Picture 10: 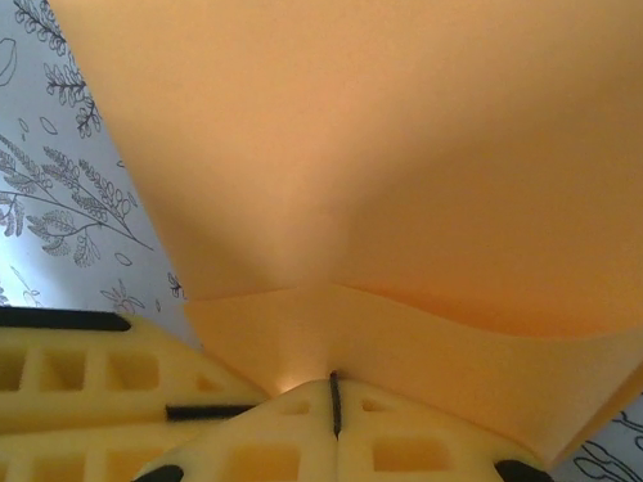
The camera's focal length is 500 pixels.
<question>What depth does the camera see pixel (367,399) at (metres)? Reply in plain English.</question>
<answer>The camera sees pixel (367,399) at a depth of 0.083 m.</answer>
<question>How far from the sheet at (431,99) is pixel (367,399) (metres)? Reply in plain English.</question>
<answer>In the real scene, pixel (367,399) and the sheet at (431,99) are separated by 0.049 m, point to point.</answer>
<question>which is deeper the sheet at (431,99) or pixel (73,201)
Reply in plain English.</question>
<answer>Of the sheet at (431,99) and pixel (73,201), the one with the larger depth is pixel (73,201).</answer>
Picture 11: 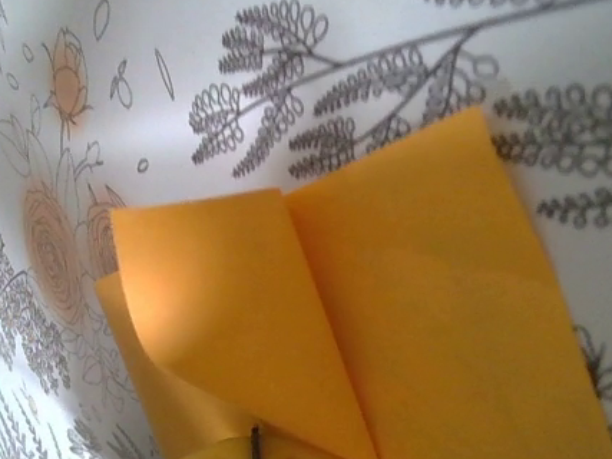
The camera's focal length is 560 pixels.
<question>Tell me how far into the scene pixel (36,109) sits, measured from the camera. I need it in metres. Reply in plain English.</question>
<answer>Pixel (36,109) sits 0.131 m from the camera.</answer>
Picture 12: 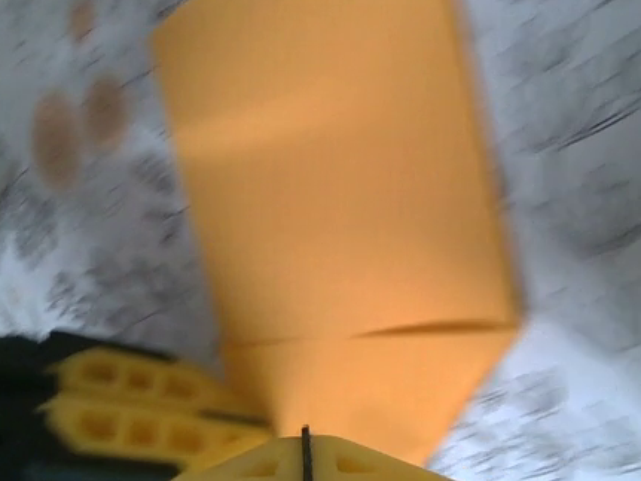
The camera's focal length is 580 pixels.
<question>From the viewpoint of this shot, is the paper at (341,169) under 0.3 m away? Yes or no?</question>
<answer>yes</answer>
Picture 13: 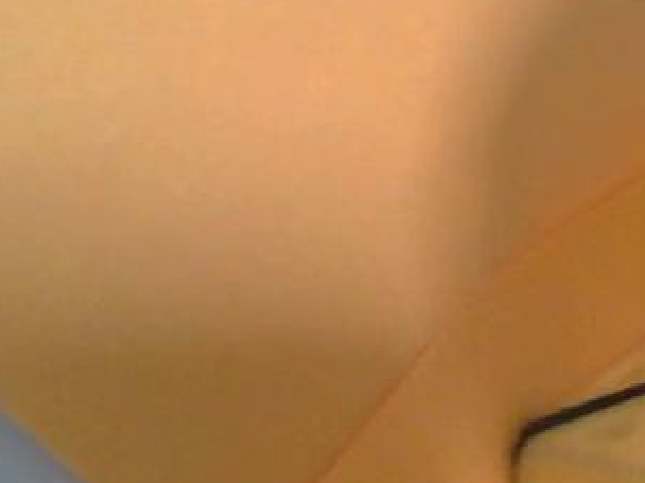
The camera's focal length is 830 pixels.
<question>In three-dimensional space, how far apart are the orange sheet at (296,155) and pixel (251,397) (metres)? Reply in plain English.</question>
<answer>The 3D distance between the orange sheet at (296,155) and pixel (251,397) comes to 0.022 m.</answer>
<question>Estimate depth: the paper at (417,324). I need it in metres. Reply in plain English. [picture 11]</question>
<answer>From where the picture was taken, the paper at (417,324) is about 0.065 m away.</answer>
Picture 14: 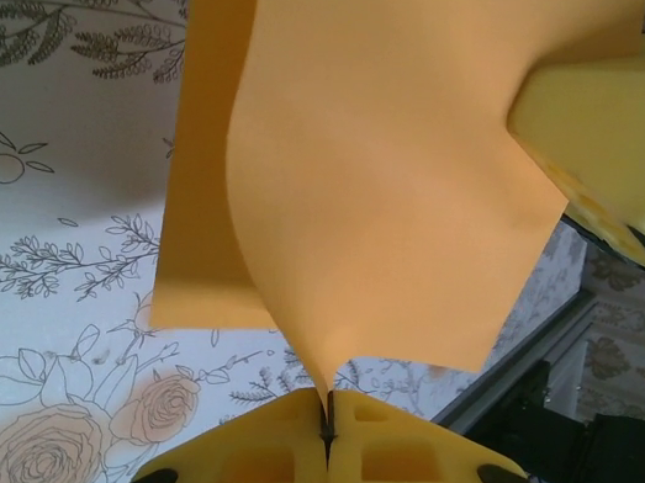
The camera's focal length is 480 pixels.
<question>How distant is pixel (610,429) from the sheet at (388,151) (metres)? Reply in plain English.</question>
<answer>The straight-line distance between the sheet at (388,151) and pixel (610,429) is 0.425 m.</answer>
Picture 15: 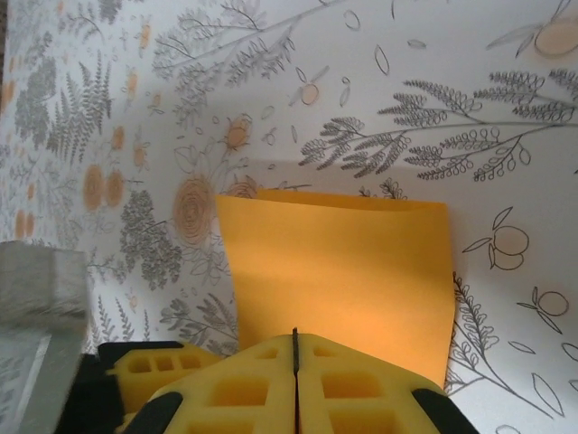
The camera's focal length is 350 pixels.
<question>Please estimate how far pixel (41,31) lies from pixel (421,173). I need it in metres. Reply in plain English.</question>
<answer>The estimated distance from pixel (421,173) to pixel (41,31) is 0.495 m.</answer>
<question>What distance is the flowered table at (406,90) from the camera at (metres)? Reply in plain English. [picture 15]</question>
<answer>The flowered table at (406,90) lies at roughly 0.129 m from the camera.</answer>
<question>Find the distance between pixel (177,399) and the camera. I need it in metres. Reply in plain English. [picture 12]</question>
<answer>The depth of pixel (177,399) is 0.167 m.</answer>
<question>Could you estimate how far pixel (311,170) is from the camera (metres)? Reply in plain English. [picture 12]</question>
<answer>Measured from the camera, pixel (311,170) is 0.152 m away.</answer>
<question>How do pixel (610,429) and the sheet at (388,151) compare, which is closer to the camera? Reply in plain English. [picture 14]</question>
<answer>In the comparison between pixel (610,429) and the sheet at (388,151), the closer to the camera is the sheet at (388,151).</answer>
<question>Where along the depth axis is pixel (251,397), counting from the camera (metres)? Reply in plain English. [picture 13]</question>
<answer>From the look of it, pixel (251,397) is 0.075 m from the camera.</answer>
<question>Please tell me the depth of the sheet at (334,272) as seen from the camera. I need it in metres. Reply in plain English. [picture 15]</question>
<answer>The distance between the lens and the sheet at (334,272) is 0.135 m.</answer>
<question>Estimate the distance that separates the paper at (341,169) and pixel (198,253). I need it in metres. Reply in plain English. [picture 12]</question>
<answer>A straight line from the paper at (341,169) to pixel (198,253) would be 0.064 m long.</answer>
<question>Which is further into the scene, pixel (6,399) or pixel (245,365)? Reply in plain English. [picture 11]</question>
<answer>Between pixel (245,365) and pixel (6,399), the one that lies farther from the camera is pixel (6,399).</answer>
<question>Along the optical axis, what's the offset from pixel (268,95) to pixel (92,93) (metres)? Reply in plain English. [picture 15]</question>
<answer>Depth-wise, pixel (92,93) exceeds pixel (268,95) by 0.138 m.</answer>
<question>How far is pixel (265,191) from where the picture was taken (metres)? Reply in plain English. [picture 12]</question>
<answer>The z-distance from the camera to pixel (265,191) is 0.164 m.</answer>
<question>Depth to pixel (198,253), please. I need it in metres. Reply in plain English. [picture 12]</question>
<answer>Pixel (198,253) is at a depth of 0.187 m.</answer>
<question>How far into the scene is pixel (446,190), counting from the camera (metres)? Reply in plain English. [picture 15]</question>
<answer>From the look of it, pixel (446,190) is 0.119 m from the camera.</answer>
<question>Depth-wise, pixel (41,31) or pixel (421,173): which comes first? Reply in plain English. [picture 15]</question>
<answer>Looking at pixel (41,31) and pixel (421,173), what sits nearer the lens is pixel (421,173).</answer>
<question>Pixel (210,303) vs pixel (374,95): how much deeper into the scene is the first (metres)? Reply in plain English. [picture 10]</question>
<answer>The depth gap between pixel (374,95) and the farther pixel (210,303) is 0.042 m.</answer>
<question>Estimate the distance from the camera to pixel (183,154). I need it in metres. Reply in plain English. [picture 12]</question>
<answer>Measured from the camera, pixel (183,154) is 0.185 m away.</answer>
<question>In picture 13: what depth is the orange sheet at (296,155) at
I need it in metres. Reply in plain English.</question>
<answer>Seen from the camera, the orange sheet at (296,155) lies at a depth of 0.075 m.</answer>
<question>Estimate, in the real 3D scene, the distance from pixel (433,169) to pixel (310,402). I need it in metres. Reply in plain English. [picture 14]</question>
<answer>Pixel (433,169) and pixel (310,402) are 0.052 m apart.</answer>
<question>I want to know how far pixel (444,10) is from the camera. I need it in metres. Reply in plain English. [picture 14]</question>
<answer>Seen from the camera, pixel (444,10) lies at a depth of 0.086 m.</answer>
